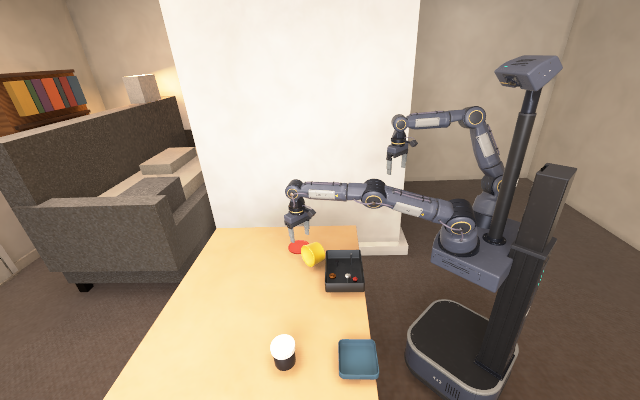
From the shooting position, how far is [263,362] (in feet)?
3.02

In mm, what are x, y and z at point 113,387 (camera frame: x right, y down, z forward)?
(-625, 567, 872)

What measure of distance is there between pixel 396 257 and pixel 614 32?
9.536 feet

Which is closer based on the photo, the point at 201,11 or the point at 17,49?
the point at 201,11

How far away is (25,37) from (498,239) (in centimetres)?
433.5

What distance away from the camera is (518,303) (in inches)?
46.36

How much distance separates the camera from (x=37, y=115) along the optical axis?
2.62 meters

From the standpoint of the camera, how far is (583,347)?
174.7cm

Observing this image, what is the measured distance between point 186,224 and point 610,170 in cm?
386.8

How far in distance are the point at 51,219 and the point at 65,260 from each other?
1.164ft

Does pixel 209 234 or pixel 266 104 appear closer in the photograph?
pixel 266 104

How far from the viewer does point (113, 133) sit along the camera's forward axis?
2.63m

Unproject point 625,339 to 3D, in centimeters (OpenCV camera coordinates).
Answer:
(188.5, 86.1, 177.9)

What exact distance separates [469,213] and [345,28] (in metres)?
1.49

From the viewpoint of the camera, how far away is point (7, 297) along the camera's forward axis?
2.39m

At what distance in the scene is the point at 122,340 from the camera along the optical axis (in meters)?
1.96

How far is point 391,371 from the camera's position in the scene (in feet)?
5.50

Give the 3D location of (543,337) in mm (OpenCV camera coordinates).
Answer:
(1410, 867, 1819)

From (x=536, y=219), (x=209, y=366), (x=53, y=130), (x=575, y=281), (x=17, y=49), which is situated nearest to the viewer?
(x=209, y=366)

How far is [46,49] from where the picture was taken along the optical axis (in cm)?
301.9

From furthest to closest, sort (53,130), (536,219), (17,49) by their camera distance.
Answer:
1. (17,49)
2. (53,130)
3. (536,219)

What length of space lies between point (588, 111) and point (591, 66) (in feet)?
1.46

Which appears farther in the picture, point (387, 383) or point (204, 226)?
point (204, 226)
